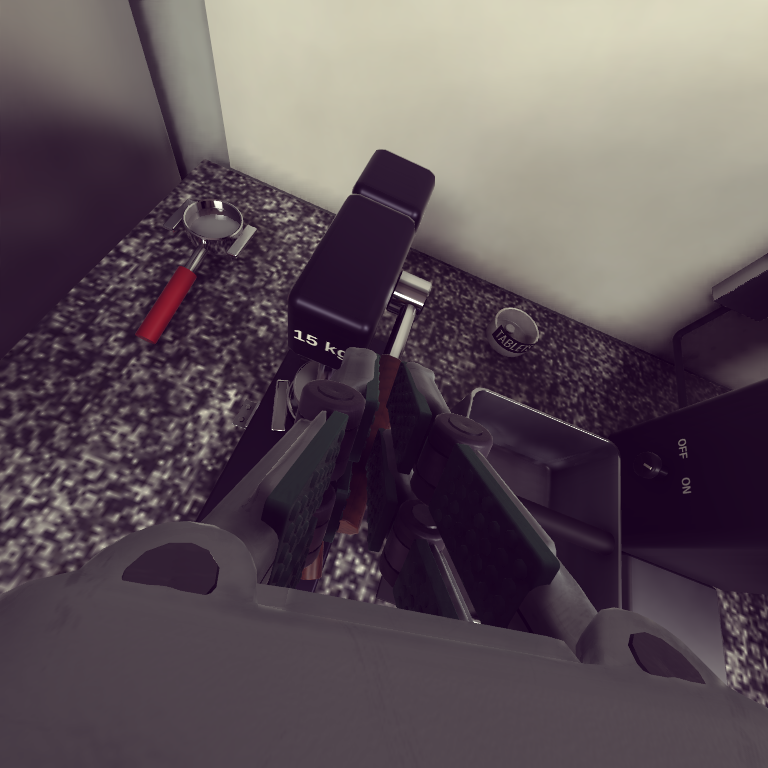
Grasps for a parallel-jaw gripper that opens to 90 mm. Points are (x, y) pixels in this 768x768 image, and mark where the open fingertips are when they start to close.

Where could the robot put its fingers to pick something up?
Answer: [[486, 315], [530, 356]]

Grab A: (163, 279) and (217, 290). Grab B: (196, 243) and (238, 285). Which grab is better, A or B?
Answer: A

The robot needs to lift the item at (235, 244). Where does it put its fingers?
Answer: [[179, 245], [255, 260]]

